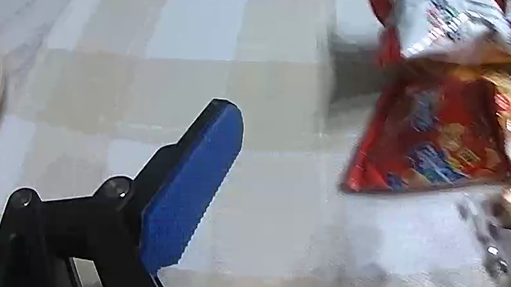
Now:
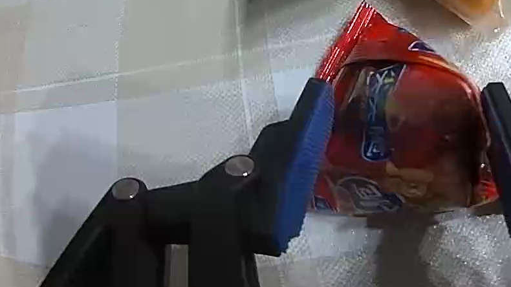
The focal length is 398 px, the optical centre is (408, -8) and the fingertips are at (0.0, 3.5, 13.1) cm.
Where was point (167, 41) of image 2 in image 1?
[267, 118]
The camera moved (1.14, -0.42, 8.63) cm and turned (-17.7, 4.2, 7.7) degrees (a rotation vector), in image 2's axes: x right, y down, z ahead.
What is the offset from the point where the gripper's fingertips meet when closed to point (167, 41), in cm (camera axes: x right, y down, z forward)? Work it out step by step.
Same point in image 1: (267, 118)
Lens distortion: too large to triangulate
Depth by eye ≈ 17.0 cm
Right of the camera ≈ -11.9 cm
Down from the camera ≈ 2.4 cm
From the fingertips = (right, down, depth) - fingertips = (-11.9, 2.4, 17.0) - (0.0, 3.5, 13.1) = (-11.9, -1.1, 3.9) cm
Is that point where the fingertips would close? no
